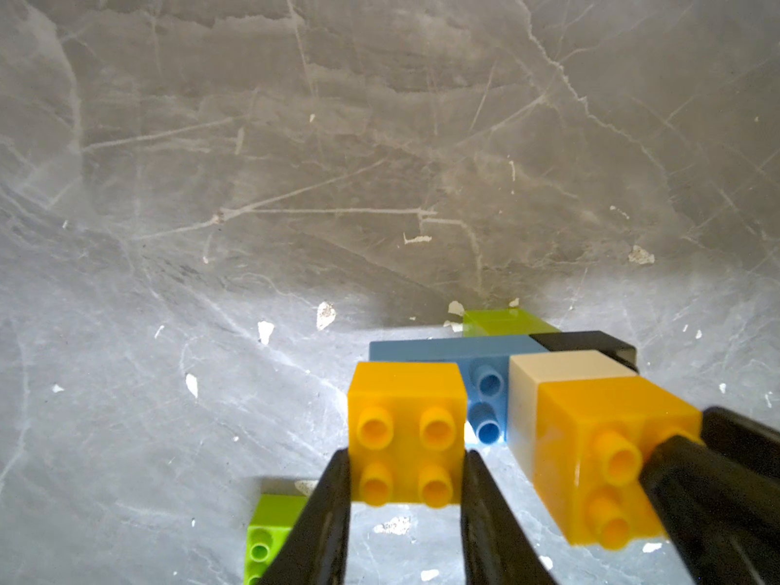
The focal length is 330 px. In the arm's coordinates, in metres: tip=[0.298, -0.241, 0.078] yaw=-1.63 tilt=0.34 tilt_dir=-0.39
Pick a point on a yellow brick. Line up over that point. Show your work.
Yellow brick: at (405, 396)
Spot straight below the gripper: (400, 468)
Gap right in the picture ≈ 0.001 m
Gap up in the picture ≈ 0.025 m
Picture right, in the arm's axes = (cos(yaw), sin(yaw)) = (cos(-1.63), sin(-1.63)) = (-0.059, -0.998)
Picture up, in the arm's axes = (-sin(yaw), cos(yaw)) = (0.998, -0.059)
Move = gap right × picture right + gap up × picture up = 0.001 × (-0.059, -0.998) + 0.025 × (0.998, -0.059) = (0.025, -0.002) m
Target = tip + move = (0.298, -0.241) + (0.025, -0.002) = (0.323, -0.243) m
Distance to move = √(0.025² + (-0.002)²) = 0.025 m
Lined up already (within 0.02 m)? 0.025 ≥ 0.02, so no
